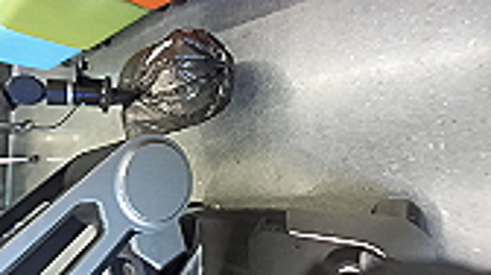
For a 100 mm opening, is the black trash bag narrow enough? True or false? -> false
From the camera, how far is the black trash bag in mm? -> 637
